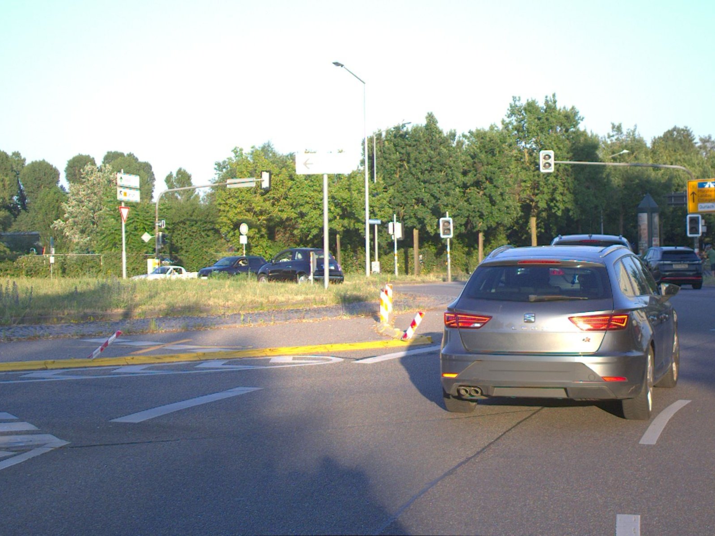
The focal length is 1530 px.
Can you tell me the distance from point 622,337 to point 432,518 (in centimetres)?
368

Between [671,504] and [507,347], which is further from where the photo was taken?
[507,347]

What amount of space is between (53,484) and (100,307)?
15714 millimetres

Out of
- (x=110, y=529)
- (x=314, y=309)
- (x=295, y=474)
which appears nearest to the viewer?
(x=110, y=529)

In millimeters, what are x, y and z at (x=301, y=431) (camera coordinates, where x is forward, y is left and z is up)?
(11862, 434, -1257)

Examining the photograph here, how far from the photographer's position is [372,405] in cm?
1352

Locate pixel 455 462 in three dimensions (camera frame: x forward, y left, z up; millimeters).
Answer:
(10440, -670, -1320)

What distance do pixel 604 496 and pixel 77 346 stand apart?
37.5ft

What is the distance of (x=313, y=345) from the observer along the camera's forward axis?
19.1m

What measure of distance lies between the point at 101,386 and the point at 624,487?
6.90 meters

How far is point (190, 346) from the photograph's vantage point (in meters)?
19.7

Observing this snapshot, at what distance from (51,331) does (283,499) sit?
1280 centimetres

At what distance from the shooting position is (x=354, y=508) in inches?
343

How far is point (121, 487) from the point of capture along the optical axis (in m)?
9.29

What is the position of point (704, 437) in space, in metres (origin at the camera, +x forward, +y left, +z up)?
(11.79, -2.66, -1.30)

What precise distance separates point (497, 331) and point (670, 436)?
1.57 meters

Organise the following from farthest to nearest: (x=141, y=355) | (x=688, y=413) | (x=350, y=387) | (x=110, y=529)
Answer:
(x=141, y=355) > (x=350, y=387) > (x=688, y=413) > (x=110, y=529)

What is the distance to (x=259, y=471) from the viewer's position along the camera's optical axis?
998 cm

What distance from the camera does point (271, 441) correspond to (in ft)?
37.1

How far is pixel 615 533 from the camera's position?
313 inches

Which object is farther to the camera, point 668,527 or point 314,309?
point 314,309

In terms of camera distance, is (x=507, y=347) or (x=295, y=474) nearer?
(x=295, y=474)

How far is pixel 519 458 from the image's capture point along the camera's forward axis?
10698 millimetres
